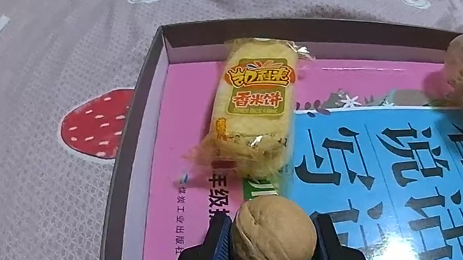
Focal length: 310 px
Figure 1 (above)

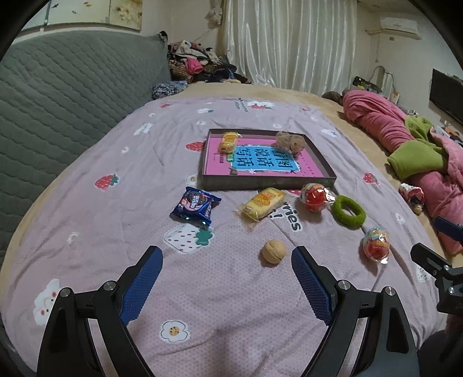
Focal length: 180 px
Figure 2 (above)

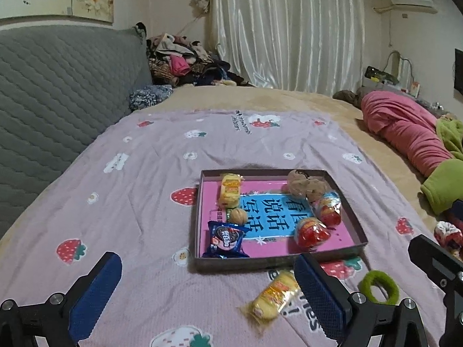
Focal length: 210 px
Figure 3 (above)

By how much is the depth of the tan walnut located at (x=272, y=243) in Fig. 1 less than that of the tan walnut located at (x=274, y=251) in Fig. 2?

5.2 in

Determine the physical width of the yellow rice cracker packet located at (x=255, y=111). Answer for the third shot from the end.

about 1.5 in

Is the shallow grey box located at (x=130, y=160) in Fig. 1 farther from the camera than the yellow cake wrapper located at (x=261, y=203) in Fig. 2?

no

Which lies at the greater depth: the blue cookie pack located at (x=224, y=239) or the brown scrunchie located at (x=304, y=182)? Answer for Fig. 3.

the brown scrunchie

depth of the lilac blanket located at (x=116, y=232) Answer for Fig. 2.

about 10.1 in

